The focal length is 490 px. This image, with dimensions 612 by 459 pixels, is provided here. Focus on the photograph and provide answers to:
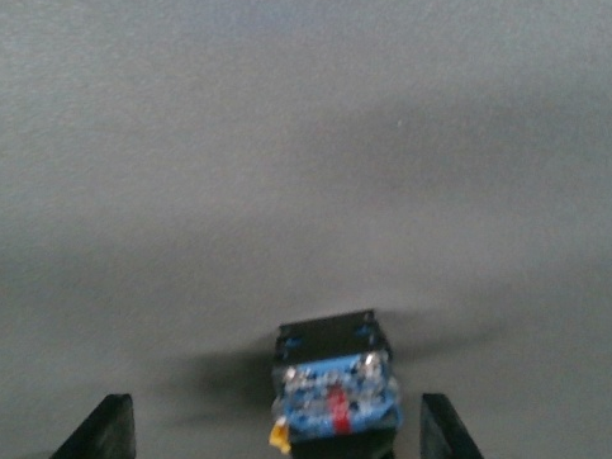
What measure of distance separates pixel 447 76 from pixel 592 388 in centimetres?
12.1

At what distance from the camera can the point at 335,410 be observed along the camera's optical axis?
145 mm

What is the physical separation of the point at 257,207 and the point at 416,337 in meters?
0.070

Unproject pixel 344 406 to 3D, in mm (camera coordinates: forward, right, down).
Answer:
(145, 11, 53)

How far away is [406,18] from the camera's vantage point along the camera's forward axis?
0.140 m

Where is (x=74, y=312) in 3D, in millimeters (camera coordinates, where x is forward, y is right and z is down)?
(163, -78, 28)

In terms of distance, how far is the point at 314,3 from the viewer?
139mm

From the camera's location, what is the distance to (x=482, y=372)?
6.72 inches

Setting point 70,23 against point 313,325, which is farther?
point 313,325

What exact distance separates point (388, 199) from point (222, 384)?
0.284ft

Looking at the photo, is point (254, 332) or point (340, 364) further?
point (254, 332)

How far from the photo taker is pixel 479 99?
0.146 metres

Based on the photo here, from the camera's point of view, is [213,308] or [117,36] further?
[213,308]

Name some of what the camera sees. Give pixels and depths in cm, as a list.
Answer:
- yellow-capped button (280, 438): 15.4 cm

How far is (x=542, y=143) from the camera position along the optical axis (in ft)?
0.490

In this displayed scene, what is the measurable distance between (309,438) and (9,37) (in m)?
0.147

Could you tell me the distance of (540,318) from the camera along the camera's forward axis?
0.165 meters

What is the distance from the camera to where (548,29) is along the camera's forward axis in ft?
0.461
